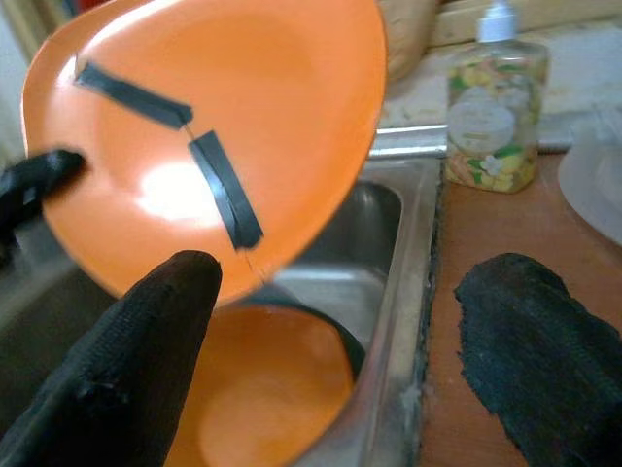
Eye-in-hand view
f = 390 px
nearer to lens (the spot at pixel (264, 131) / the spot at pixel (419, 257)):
The spot at pixel (264, 131).
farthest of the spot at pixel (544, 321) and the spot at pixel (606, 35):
The spot at pixel (606, 35).
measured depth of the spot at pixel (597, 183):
30.8 centimetres.
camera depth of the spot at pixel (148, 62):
25.7 centimetres.
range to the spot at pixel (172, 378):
7.3 centimetres.
